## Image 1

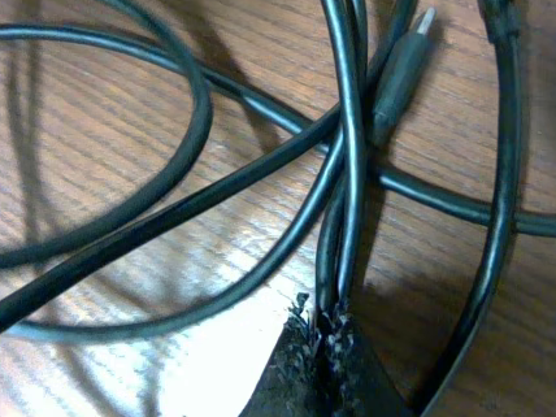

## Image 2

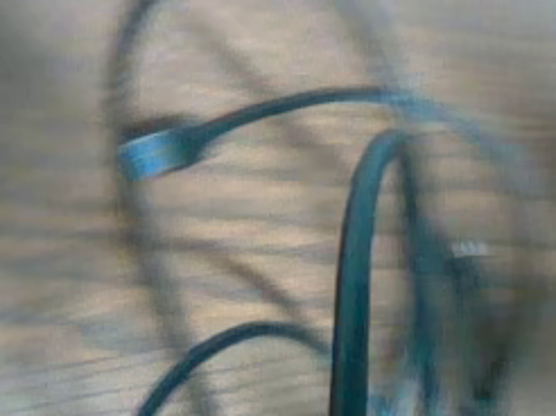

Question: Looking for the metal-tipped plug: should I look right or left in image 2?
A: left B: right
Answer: A

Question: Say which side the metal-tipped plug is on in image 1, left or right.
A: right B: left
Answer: A

